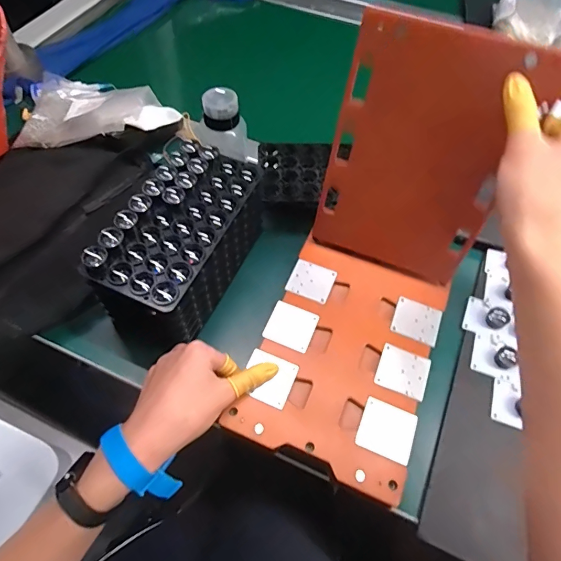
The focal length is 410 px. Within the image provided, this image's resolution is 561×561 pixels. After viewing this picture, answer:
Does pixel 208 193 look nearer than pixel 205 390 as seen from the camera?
No

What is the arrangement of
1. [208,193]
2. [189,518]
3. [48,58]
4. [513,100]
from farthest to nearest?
[48,58] > [189,518] > [208,193] > [513,100]

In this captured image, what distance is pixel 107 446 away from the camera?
339 millimetres

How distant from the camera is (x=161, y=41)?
84.5 centimetres

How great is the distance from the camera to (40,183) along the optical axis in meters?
0.508

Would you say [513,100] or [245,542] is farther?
[245,542]

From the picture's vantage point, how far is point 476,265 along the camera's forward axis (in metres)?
0.506

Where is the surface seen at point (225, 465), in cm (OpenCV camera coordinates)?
(-7.9, 26.4, 59.2)

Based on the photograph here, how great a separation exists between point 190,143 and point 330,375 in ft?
0.933

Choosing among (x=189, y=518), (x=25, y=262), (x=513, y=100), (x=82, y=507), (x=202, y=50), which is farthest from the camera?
(x=202, y=50)

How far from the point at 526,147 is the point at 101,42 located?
0.751 m

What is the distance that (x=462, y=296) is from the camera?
0.487 metres

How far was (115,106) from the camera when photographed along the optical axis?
568 mm

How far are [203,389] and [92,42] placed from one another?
692 mm

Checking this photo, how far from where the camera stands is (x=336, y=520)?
0.511 meters

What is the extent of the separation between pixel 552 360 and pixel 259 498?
419 mm

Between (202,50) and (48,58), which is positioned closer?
(48,58)

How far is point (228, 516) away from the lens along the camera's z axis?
21.22 inches

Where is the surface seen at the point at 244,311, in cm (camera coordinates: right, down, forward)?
(-4.3, 3.7, 48.9)

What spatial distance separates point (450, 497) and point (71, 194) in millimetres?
542

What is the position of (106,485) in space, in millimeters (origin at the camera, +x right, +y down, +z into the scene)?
(-138, 163, 328)

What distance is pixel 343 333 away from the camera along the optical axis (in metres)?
0.430

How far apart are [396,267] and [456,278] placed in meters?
0.085
